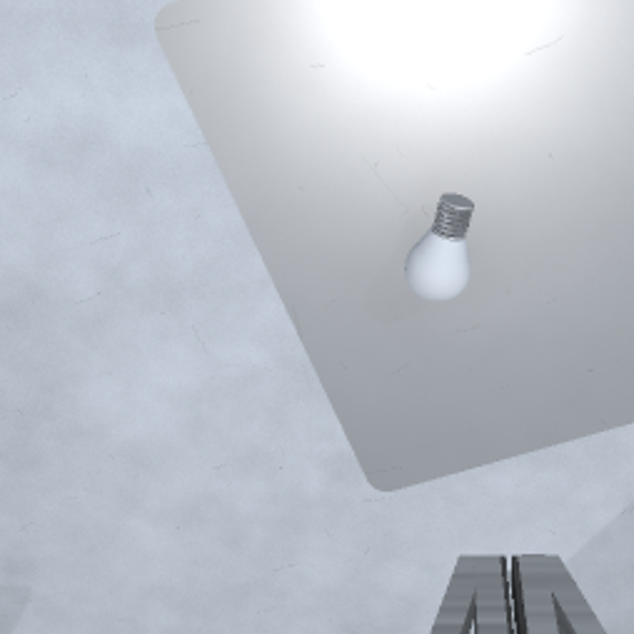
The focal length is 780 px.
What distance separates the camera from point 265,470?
13.04 inches

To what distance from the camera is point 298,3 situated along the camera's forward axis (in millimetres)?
234

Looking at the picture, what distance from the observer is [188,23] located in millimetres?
243

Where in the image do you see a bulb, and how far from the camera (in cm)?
(443, 253), 25.1 cm

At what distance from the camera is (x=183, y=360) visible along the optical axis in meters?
0.31

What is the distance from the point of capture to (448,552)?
0.34 m

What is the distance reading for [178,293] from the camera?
0.29 meters

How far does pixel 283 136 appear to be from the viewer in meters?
0.26

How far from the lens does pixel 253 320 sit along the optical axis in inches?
11.67
